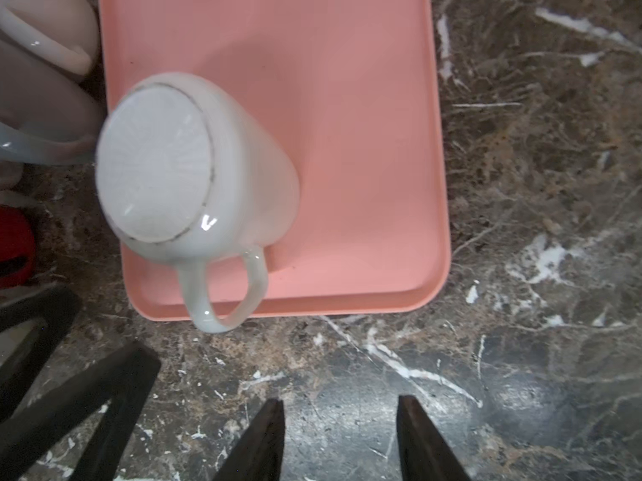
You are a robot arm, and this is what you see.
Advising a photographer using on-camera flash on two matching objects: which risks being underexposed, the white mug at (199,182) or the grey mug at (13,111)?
The grey mug
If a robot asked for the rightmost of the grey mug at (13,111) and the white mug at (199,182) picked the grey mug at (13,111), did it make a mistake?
Yes
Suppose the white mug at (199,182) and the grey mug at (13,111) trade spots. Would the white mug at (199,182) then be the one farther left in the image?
Yes
